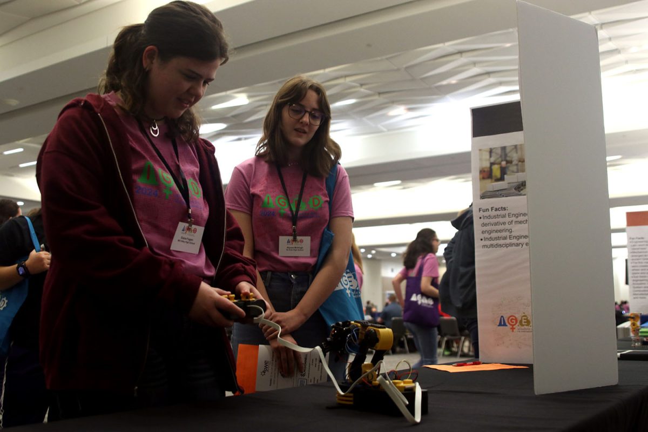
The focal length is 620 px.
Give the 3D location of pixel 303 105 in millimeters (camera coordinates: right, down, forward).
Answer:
(-57, -304, 1688)

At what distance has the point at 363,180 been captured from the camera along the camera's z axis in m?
10.3

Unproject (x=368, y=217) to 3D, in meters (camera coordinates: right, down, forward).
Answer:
(0.97, 0.04, 13.54)

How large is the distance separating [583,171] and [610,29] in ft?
17.0

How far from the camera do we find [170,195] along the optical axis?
1.15 meters

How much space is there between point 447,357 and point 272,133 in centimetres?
909

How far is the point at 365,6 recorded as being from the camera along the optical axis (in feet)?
15.2

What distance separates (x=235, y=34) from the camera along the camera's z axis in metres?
5.04

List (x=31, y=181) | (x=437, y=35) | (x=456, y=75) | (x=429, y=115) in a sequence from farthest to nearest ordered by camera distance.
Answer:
(x=31, y=181), (x=429, y=115), (x=456, y=75), (x=437, y=35)

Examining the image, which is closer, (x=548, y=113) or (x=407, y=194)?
(x=548, y=113)

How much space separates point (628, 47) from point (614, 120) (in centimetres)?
162

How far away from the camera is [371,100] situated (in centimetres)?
761

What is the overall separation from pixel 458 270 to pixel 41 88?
5167 millimetres

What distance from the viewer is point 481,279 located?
197 centimetres

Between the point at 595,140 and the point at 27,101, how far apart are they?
21.5 ft

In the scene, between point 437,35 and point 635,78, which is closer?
point 437,35

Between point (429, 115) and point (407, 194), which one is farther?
point (407, 194)

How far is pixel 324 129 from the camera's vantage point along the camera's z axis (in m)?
1.76

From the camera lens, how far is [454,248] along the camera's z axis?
283 cm

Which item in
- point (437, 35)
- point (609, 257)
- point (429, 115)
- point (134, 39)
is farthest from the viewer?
point (429, 115)

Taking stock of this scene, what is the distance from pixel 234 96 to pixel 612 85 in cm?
454

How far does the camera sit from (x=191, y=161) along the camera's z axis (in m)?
1.28

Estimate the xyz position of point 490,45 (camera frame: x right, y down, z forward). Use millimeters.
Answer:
(1633, -1675, 6062)
